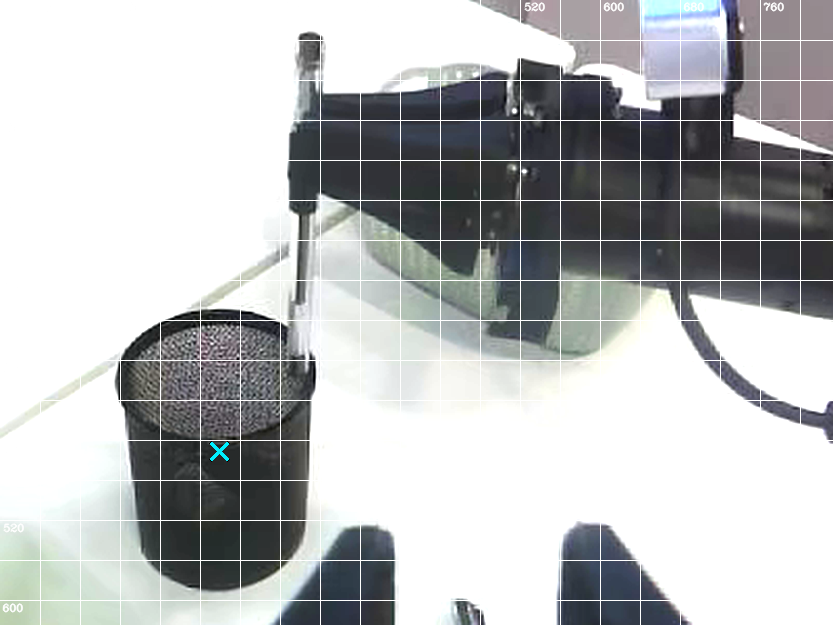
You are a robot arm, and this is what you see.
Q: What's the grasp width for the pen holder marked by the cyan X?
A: 2.9 inches.
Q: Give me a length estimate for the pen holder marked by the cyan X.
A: 5.1 inches.
